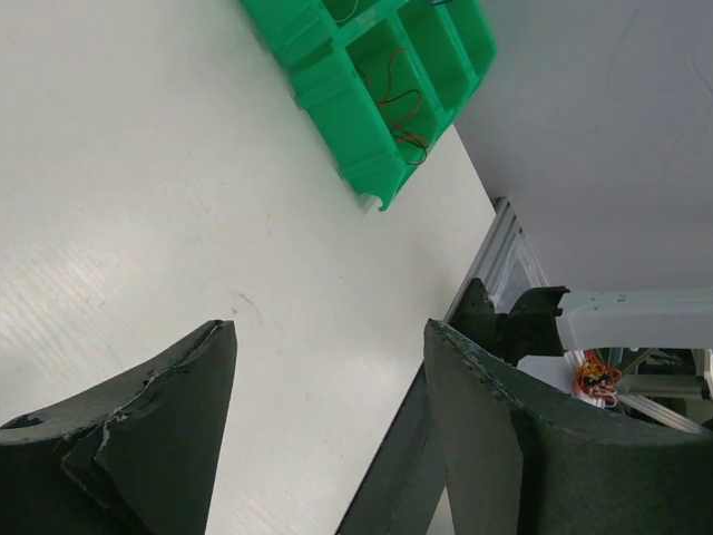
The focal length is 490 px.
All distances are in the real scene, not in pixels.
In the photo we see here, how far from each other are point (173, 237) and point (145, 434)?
32.5 centimetres

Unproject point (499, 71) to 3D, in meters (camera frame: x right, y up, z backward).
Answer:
(0.215, 0.294, -0.737)

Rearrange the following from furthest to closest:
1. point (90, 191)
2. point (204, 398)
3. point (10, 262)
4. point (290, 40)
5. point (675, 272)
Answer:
point (675, 272) → point (290, 40) → point (90, 191) → point (10, 262) → point (204, 398)

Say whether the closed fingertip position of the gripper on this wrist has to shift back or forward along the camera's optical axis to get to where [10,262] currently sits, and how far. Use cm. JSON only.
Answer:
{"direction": "forward", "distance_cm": 14.4}

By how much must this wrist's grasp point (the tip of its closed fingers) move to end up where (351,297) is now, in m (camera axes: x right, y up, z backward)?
(0.002, -0.012, -0.374)

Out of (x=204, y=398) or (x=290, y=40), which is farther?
(x=290, y=40)

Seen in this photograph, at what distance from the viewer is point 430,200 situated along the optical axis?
0.668 metres

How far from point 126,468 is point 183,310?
1.057 ft

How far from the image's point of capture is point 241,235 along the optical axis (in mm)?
427

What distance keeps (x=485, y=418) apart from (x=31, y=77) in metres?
0.368

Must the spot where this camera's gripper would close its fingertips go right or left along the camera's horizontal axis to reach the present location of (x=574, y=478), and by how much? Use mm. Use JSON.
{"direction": "right", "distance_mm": 34}

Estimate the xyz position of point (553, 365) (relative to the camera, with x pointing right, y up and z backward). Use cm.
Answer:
(36.3, -18.1, -90.6)

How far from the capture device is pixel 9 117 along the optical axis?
304 mm

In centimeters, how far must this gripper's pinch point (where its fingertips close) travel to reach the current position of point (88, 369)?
24.8

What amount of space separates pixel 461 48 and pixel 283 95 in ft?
0.883

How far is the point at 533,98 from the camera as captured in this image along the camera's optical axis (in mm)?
737

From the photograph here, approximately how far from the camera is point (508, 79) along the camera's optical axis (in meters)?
0.737

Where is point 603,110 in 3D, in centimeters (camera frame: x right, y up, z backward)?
(35.1, 22.3, -70.2)

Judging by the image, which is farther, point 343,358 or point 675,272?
point 675,272

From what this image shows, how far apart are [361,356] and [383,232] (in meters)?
0.152

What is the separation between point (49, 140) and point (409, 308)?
1.353 feet

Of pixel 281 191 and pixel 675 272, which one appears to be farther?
pixel 675 272

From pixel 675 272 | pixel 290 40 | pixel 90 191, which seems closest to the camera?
pixel 90 191

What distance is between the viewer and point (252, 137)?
0.452 metres

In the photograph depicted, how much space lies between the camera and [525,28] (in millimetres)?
686

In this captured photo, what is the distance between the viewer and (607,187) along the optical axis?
76.9 cm

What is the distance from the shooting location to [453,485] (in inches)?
4.52
